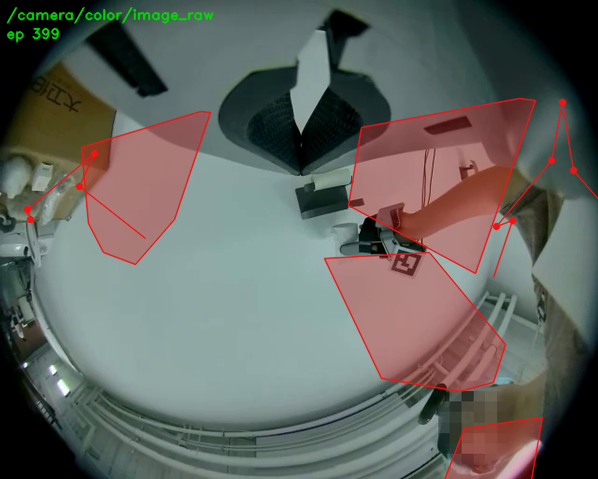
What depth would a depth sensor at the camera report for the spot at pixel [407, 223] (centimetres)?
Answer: Approx. 26 centimetres
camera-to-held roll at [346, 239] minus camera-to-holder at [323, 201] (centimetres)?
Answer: Approx. -8 centimetres
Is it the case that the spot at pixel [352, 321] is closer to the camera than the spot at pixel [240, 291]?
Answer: No
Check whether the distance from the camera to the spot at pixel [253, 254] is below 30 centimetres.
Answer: No
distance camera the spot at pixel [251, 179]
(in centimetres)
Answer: Approx. 39 centimetres
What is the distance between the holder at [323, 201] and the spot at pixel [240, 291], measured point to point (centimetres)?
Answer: Approx. 40 centimetres
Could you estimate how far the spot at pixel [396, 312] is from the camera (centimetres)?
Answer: Approx. 59 centimetres
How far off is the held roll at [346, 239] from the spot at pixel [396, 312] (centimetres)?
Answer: Approx. 58 centimetres
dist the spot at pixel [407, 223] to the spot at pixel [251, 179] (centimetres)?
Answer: Approx. 42 centimetres
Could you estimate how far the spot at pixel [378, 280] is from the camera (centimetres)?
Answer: Approx. 53 centimetres
